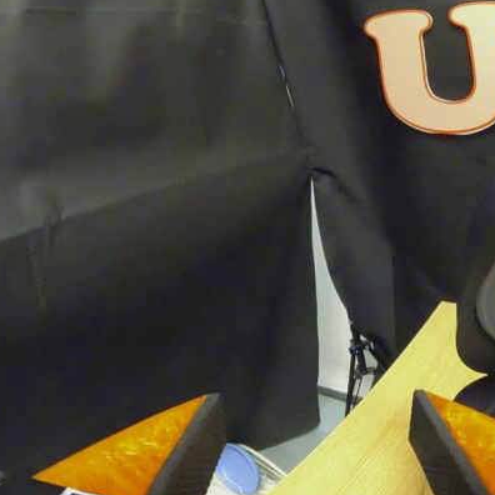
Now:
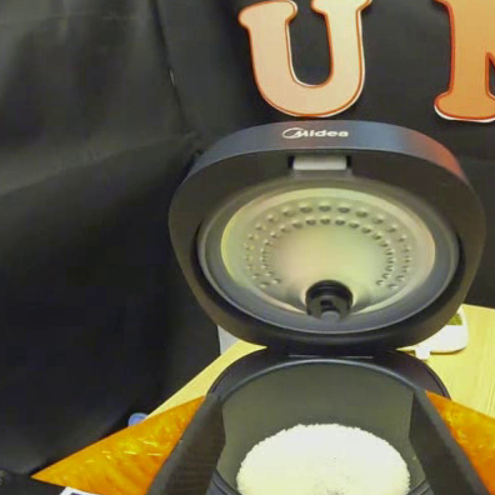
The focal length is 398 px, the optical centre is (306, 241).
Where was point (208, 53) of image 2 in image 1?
[323, 64]
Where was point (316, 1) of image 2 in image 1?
[454, 13]
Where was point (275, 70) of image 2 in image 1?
[408, 84]
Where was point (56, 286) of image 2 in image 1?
[171, 306]
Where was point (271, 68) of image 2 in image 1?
[403, 81]
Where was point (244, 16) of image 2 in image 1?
[370, 26]
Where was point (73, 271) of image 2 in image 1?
[189, 290]
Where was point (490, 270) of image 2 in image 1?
out of view
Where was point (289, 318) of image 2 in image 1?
out of view
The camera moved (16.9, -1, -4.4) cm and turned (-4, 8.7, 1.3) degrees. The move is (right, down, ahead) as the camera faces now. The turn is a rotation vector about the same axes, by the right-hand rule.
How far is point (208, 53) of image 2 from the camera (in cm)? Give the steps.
Match in image 1: (323, 64)
Lens distortion: too large to triangulate
Depth: about 96.6 cm
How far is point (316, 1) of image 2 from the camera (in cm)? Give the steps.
Match in image 1: (454, 13)
Lens distortion: too large to triangulate
Depth: about 72.6 cm
